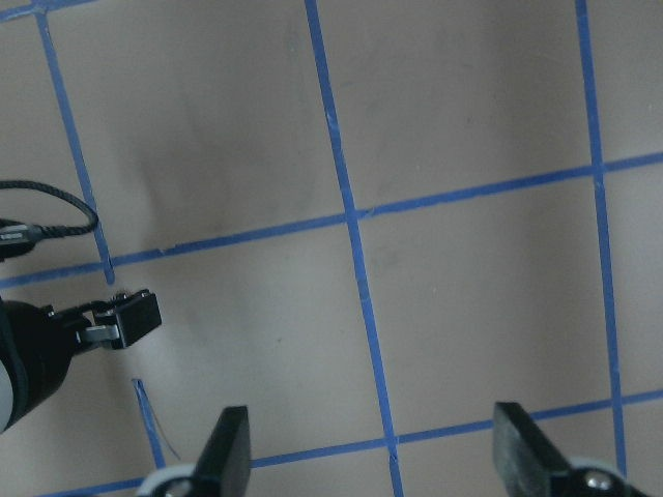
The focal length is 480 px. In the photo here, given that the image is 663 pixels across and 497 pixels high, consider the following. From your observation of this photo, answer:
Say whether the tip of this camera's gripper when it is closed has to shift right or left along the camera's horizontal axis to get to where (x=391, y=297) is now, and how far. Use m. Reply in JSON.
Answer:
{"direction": "right", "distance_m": 0.046}

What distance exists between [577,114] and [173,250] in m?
0.405

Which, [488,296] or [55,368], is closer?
[55,368]

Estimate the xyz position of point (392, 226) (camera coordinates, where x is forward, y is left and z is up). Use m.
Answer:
(0.468, -0.057, 0.022)

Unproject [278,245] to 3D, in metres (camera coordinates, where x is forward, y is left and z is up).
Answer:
(0.472, 0.054, 0.003)

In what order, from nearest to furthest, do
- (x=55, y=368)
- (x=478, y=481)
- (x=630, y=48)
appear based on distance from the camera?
(x=55, y=368), (x=630, y=48), (x=478, y=481)

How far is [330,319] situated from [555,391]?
0.804 ft

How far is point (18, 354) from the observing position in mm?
299

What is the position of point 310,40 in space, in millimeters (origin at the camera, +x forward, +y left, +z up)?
(438, 21, 189)

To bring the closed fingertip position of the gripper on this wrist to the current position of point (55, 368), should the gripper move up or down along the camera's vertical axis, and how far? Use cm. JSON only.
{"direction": "down", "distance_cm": 2.4}

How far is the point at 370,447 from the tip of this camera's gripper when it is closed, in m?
0.384

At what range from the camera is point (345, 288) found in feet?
1.574

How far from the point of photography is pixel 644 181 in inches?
18.04

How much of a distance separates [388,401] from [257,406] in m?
0.137

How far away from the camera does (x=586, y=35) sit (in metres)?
0.435

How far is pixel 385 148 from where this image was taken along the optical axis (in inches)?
17.91

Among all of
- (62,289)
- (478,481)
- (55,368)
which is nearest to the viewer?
(55,368)

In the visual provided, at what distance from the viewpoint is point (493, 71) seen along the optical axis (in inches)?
17.38

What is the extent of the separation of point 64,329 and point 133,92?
0.751ft

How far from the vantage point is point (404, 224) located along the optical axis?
46.8cm

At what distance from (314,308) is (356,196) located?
120 mm

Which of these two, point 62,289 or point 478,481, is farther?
point 478,481

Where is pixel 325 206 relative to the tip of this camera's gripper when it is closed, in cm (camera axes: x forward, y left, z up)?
(30.5, 1.9, 9.8)

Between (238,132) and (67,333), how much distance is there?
0.227m

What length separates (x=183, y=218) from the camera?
0.468 m

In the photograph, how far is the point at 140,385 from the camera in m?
0.500
